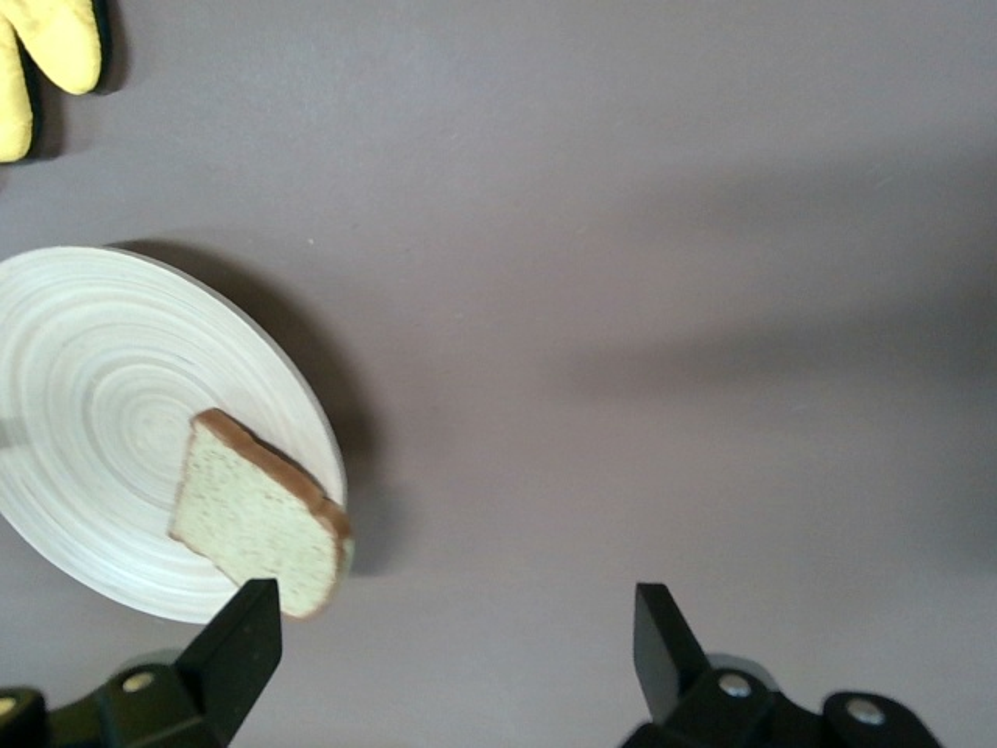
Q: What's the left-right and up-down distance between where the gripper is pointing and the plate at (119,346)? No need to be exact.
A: 0.25m to the left and 0.05m up, then it's aligned.
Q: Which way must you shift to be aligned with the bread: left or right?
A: Pretty sure it's left.
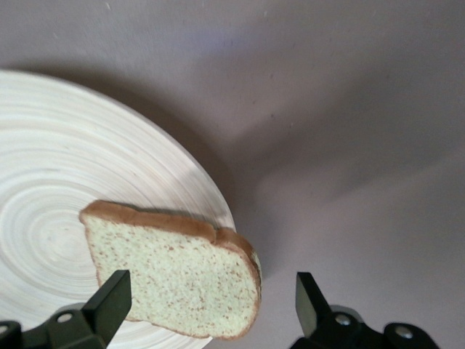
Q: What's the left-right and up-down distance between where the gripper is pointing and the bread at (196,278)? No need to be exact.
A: 0.02m to the left and 0.02m down, then it's aligned.
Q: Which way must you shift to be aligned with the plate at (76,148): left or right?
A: Pretty sure it's left.
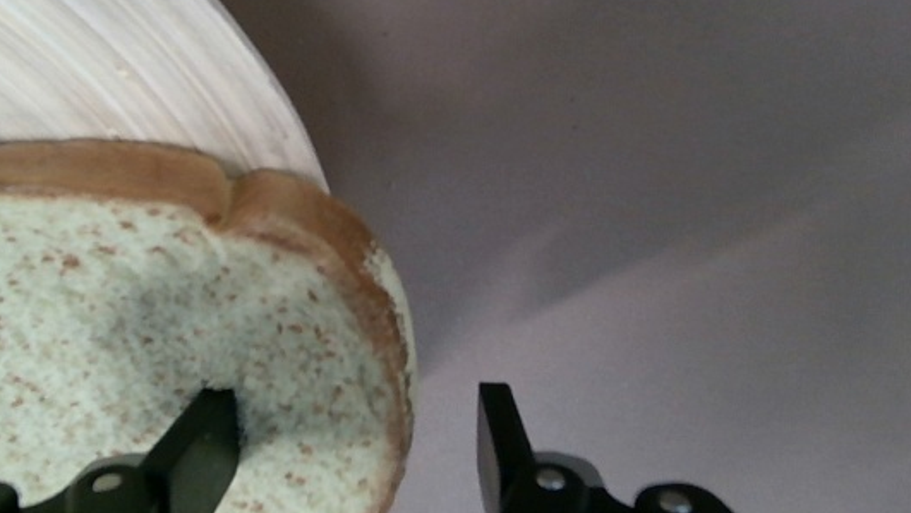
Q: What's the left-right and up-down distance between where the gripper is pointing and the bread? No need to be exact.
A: 0.06m to the left and 0.04m up, then it's aligned.
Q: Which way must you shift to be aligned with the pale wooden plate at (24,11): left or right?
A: Pretty sure it's left.
